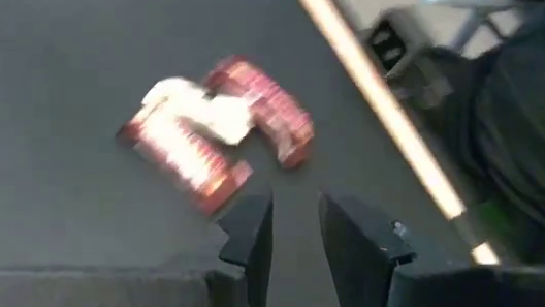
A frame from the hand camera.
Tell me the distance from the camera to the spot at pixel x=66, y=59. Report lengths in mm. Approximately 244 millimeters.
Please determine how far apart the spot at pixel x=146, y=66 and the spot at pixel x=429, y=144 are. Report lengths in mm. 242 millimeters or so.
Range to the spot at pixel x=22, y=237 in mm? The spot at pixel x=22, y=237 sits about 189 millimeters away.
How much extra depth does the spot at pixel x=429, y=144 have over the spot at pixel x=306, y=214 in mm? My estimate is 52 millimeters.
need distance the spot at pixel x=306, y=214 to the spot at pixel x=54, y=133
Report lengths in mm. ~178 millimeters
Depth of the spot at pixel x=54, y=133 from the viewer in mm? Estimated at 219 millimeters.
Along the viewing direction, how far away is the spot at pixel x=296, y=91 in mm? Its depth is about 279 millimeters.
